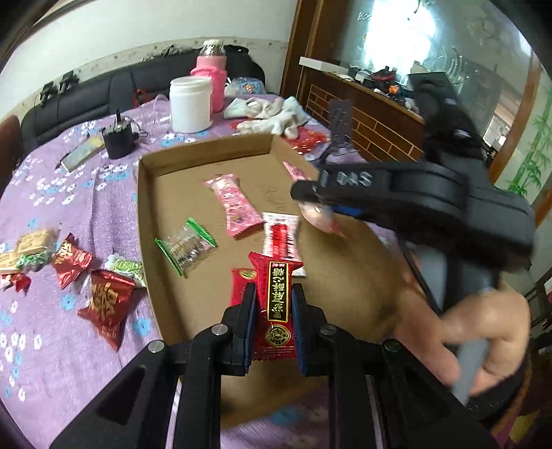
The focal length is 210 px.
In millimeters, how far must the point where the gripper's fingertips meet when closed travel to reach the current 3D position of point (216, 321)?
66

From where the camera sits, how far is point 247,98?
51.2 centimetres

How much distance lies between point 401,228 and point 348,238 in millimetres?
127

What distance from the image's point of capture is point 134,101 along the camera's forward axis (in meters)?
0.846

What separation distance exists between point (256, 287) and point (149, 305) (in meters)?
0.115

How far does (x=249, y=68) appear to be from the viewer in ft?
3.758

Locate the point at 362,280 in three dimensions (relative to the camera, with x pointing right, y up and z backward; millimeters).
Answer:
(93, -50, -207)

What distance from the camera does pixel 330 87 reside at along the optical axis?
0.940 meters

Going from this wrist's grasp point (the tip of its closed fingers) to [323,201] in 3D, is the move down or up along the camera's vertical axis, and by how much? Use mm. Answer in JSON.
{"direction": "up", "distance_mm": 59}

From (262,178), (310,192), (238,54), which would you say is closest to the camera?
(310,192)

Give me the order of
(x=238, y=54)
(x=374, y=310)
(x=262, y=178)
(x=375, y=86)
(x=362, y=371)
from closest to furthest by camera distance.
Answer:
(x=362, y=371), (x=374, y=310), (x=262, y=178), (x=375, y=86), (x=238, y=54)

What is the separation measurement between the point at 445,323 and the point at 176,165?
12.81 inches

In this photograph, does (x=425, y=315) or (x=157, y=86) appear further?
(x=157, y=86)

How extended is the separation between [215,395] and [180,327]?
0.118 meters

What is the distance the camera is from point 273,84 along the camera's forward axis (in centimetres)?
145.4

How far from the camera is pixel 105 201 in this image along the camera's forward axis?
0.714 feet

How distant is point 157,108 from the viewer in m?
0.416

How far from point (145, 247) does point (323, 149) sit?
12.54 inches

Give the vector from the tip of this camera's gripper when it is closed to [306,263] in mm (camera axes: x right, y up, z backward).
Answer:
(33, 5, -79)

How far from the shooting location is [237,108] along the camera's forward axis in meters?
0.392

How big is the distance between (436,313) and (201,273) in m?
0.184

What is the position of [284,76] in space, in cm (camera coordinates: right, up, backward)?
(7.9, 117.0, -127.3)

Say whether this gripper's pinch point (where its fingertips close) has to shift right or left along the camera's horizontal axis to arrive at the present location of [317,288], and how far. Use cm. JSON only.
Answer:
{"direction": "right", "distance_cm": 4.1}

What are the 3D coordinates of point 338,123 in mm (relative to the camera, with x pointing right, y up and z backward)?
(90, 153, -261)

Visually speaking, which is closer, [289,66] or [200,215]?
[200,215]

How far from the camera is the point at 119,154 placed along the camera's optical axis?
0.284 m

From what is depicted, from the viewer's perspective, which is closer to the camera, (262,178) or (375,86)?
(262,178)
